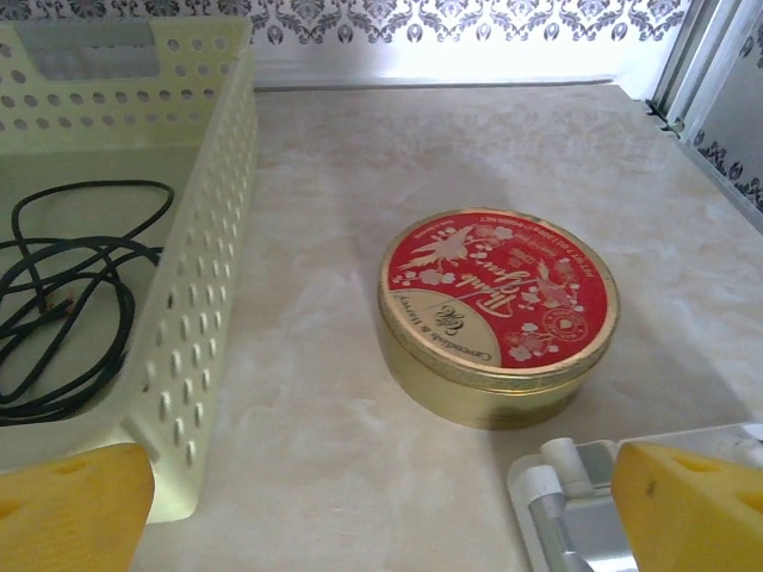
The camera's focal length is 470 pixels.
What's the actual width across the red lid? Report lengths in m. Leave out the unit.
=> 0.09
